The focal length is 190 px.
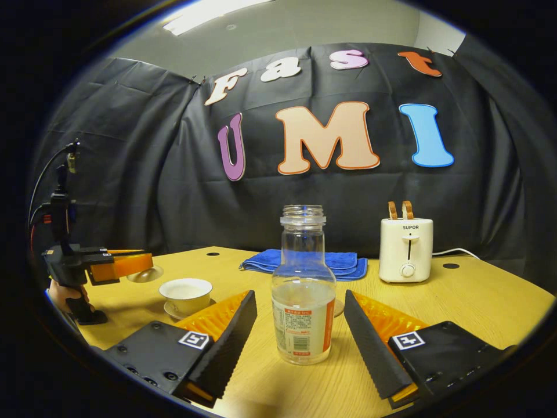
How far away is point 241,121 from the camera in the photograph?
2.647 feet

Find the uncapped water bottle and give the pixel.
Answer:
(303, 302)

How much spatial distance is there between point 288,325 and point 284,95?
910 millimetres

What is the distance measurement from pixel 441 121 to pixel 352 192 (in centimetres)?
48.1

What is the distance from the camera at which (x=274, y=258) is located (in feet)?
1.903

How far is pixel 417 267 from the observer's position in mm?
287

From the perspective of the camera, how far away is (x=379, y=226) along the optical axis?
0.531 meters

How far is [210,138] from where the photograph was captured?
3.015 ft

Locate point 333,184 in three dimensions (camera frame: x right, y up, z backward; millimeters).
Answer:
(183, 95, -598)

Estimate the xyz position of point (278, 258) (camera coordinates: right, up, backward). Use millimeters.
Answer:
(-4, -179, -572)

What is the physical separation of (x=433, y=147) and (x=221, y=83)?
4.399 feet

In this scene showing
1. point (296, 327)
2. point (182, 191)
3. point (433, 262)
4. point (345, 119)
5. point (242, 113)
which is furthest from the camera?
point (182, 191)

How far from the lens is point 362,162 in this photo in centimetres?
54.4

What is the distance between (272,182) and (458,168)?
2.285 ft

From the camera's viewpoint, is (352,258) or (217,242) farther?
(217,242)

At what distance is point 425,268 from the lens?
0.280 m

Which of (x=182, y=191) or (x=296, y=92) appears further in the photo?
(x=182, y=191)

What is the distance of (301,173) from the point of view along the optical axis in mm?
654

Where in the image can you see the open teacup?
[185,294]
